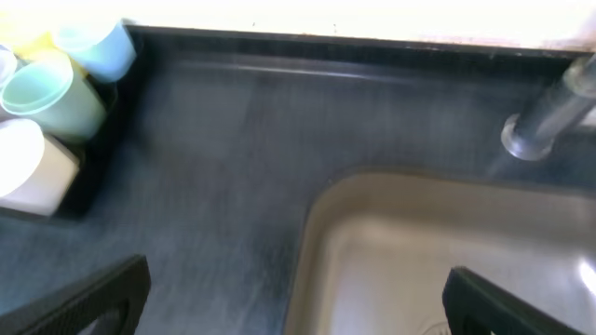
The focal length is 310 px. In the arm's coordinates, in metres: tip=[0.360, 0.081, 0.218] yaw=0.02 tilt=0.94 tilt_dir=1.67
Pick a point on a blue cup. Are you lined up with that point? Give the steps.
Blue cup: at (93, 46)
Where the gripper would land, going straight down: (320, 296)
Error right in the picture ≈ -0.255 m
Error up in the picture ≈ 0.253 m
Picture right, in the arm's axes = (cos(yaw), sin(yaw)) = (cos(0.02), sin(0.02)) = (1.000, 0.020)
Picture up, in the arm's axes = (-sin(yaw), cos(yaw)) = (-0.020, 1.000)
Move = error right · picture right + error up · picture up = -0.255 · (1.000, 0.020) + 0.253 · (-0.020, 1.000) = (-0.260, 0.248) m
Goal = tip + move = (0.360, 0.081) + (-0.260, 0.248) = (0.100, 0.329) m
Length of the move = √((-0.260)² + 0.248²) = 0.359 m
Lined up (within 0.02 m)? 0.359 ≥ 0.02, so no
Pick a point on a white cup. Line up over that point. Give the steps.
White cup: at (27, 167)
Where the gripper would land, going straight down: (320, 296)
Error right in the picture ≈ -0.260 m
Error up in the picture ≈ 0.096 m
Picture right, in the arm's axes = (cos(yaw), sin(yaw)) = (cos(0.02), sin(0.02)) = (1.000, 0.020)
Picture up, in the arm's axes = (-sin(yaw), cos(yaw)) = (-0.020, 1.000)
Move = error right · picture right + error up · picture up = -0.260 · (1.000, 0.020) + 0.096 · (-0.020, 1.000) = (-0.262, 0.091) m
Goal = tip + move = (0.360, 0.081) + (-0.262, 0.091) = (0.098, 0.172) m
Length of the move = √((-0.262)² + 0.091²) = 0.277 m
Lined up before the move (within 0.02 m)? 0.277 ≥ 0.02, so no
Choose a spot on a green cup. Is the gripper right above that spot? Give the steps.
Green cup: at (51, 98)
Where the gripper would land, going straight down: (320, 296)
Error right in the picture ≈ -0.267 m
Error up in the picture ≈ 0.173 m
Picture right, in the arm's axes = (cos(yaw), sin(yaw)) = (cos(0.02), sin(0.02)) = (1.000, 0.020)
Picture up, in the arm's axes = (-sin(yaw), cos(yaw)) = (-0.020, 1.000)
Move = error right · picture right + error up · picture up = -0.267 · (1.000, 0.020) + 0.173 · (-0.020, 1.000) = (-0.270, 0.168) m
Goal = tip + move = (0.360, 0.081) + (-0.270, 0.168) = (0.090, 0.249) m
Length of the move = √((-0.270)² + 0.168²) = 0.318 m
Lined up (within 0.02 m)? 0.318 ≥ 0.02, so no
